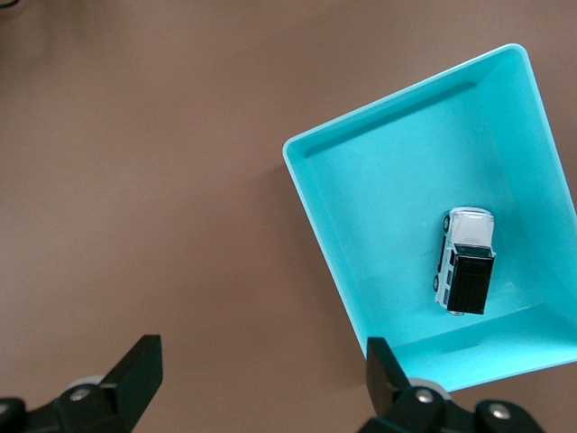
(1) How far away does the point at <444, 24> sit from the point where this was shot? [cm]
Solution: 40.3 cm.
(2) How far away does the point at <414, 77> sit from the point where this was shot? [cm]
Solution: 41.8 cm.
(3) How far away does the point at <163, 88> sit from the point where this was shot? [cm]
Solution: 46.2 cm.
